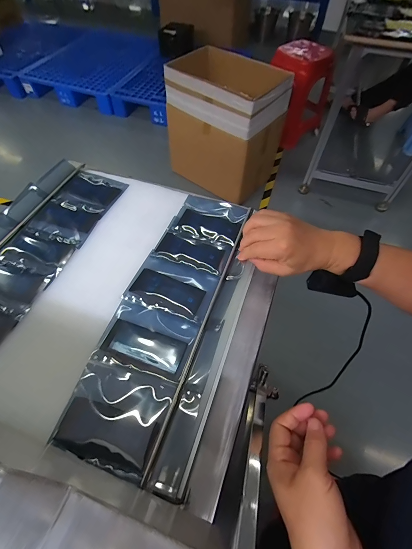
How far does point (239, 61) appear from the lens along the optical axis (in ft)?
4.370

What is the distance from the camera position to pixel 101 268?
405 millimetres

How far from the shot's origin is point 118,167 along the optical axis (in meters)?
2.456

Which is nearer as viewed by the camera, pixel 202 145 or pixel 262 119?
pixel 262 119

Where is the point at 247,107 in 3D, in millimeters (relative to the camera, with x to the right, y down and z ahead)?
(169, -689, 1119)

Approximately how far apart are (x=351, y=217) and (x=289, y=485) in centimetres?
168.6

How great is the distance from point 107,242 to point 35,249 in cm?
10.9

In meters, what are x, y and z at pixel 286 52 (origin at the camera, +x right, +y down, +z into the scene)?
(0.451, -1.245, 1.525)

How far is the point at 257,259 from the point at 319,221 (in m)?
1.467

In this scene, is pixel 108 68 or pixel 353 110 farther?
pixel 108 68

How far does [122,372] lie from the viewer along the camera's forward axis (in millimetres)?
322

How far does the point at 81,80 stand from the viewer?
190.6 cm

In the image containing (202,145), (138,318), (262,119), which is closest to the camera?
(138,318)

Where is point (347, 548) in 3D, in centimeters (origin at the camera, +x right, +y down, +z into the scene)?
(10.6, 20.5, 20.3)

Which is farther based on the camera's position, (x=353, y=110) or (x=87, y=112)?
(x=87, y=112)

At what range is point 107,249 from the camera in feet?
1.396

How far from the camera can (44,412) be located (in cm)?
28.9

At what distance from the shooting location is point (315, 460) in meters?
0.231

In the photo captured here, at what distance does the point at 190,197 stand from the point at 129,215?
0.114 meters

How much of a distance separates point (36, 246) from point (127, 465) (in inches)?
13.19

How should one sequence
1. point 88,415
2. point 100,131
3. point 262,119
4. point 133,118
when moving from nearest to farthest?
point 88,415 → point 262,119 → point 133,118 → point 100,131

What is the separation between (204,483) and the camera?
29.6 cm

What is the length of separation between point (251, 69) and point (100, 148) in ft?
4.890
